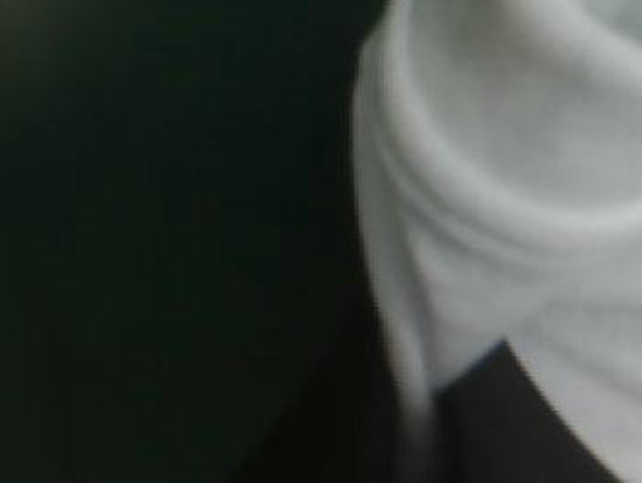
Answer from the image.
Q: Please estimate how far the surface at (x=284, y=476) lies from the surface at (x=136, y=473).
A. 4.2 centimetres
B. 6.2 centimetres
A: B
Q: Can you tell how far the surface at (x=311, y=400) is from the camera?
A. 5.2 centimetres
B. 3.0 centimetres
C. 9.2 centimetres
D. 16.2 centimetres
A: C
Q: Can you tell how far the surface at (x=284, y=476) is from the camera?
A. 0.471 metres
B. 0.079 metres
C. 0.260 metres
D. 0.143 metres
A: B
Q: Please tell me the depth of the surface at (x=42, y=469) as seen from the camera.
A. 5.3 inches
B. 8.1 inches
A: A
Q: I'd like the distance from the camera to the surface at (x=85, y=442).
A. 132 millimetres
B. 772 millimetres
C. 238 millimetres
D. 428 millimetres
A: A
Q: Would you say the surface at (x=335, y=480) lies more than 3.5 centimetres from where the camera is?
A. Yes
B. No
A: A
